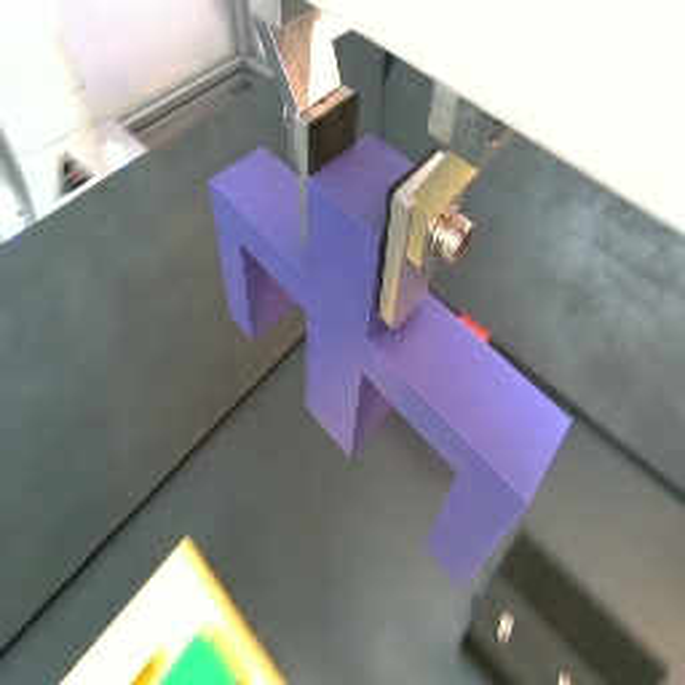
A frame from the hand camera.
The spot at (614, 212) — depth? A rough figure will do.
About 439 millimetres.

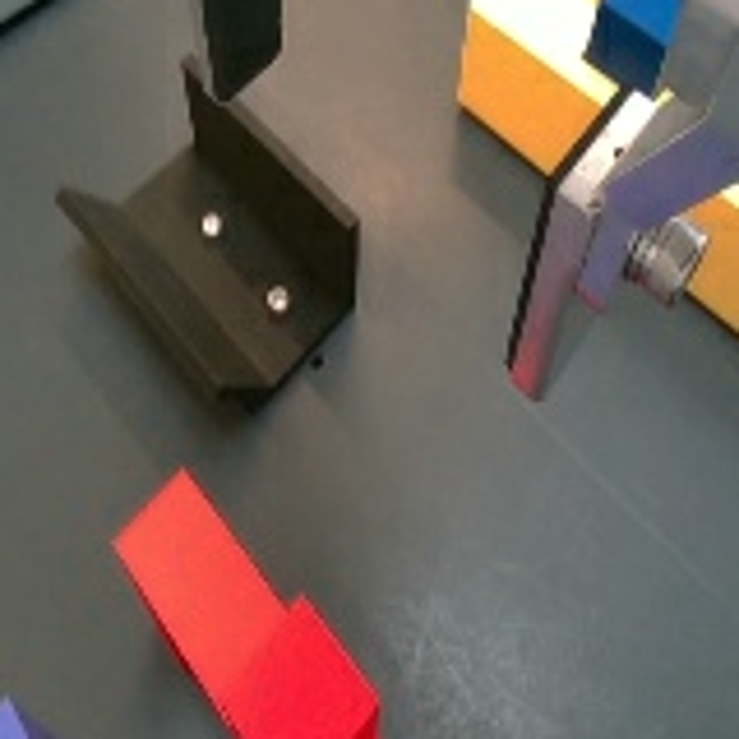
The spot at (427, 690) — depth? A rough figure will do.
About 289 millimetres.

